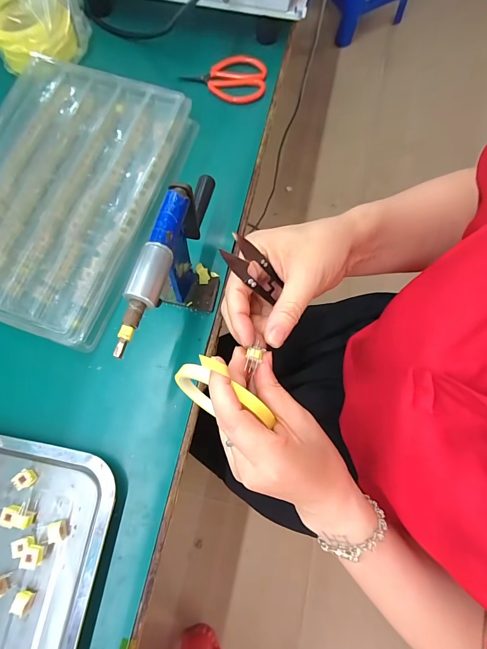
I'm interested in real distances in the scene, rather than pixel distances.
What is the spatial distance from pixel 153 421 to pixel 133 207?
24.4 centimetres

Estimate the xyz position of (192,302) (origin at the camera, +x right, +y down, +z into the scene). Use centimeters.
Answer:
(-6.1, -2.1, 35.5)

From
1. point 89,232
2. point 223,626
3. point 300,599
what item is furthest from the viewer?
point 300,599

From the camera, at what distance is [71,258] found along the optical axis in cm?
34.8

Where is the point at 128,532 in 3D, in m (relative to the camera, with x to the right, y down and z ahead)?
(-0.110, 0.198, 0.269)

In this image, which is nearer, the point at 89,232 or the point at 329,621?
the point at 89,232

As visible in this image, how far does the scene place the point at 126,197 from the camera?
0.37 metres

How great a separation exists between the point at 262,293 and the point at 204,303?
11.1 centimetres

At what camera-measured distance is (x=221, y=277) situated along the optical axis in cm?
37.4

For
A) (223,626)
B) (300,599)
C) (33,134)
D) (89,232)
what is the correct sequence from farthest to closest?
(300,599) → (223,626) → (33,134) → (89,232)

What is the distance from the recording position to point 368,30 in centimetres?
158.9

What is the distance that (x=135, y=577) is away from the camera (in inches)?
10.16

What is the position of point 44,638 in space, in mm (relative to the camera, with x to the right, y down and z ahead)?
(-174, 275, 227)

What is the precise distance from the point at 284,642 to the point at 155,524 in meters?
0.92

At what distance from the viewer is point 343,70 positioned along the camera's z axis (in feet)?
5.26

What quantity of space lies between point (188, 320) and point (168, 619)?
0.91 metres

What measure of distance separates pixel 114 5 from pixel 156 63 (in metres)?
0.08

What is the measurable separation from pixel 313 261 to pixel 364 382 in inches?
4.91

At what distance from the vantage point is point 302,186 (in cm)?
136.3

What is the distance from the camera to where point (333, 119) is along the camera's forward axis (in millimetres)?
1652

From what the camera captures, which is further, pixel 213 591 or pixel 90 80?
pixel 213 591

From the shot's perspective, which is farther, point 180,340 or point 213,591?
point 213,591

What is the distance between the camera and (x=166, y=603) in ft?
2.49
